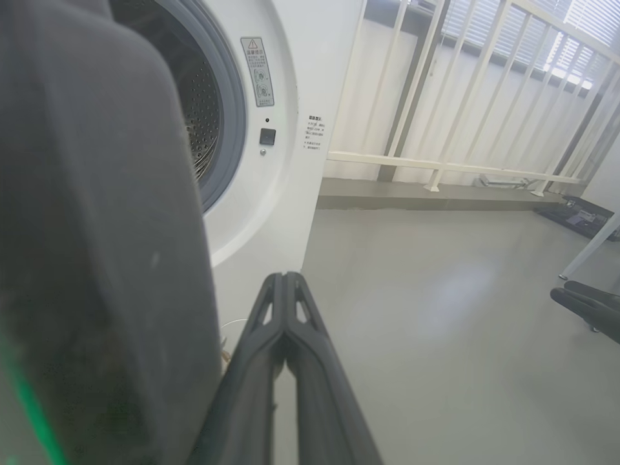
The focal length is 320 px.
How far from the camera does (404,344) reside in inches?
31.66

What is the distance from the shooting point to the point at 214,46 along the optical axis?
35.6 cm

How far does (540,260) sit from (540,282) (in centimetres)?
24.9

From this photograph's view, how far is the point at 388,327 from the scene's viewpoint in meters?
0.85

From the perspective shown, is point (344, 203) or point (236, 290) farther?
point (344, 203)

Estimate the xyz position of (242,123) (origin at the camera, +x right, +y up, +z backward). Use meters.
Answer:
(-0.089, 0.143, -0.416)

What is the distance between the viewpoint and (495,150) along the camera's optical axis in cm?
198.8

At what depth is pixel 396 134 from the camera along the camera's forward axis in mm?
1618

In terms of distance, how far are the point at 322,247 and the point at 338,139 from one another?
0.60 m

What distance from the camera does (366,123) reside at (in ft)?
5.03

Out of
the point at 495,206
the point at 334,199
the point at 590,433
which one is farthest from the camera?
the point at 495,206

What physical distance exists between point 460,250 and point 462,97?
2.723 ft

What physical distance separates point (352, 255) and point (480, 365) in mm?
511

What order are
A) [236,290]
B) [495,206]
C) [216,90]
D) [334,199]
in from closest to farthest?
[216,90], [236,290], [334,199], [495,206]

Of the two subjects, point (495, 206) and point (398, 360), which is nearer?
point (398, 360)

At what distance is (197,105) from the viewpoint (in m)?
0.40

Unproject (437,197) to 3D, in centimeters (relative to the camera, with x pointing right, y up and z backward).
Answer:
(68.8, 18.4, -176.4)

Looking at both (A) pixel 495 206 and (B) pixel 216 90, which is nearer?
(B) pixel 216 90

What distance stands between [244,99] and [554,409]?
893mm

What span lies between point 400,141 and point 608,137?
2013 mm

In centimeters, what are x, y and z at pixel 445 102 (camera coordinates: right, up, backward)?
(68.8, 65.8, -163.6)

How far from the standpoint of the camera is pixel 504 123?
190.2 centimetres

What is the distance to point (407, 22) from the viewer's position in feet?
4.47
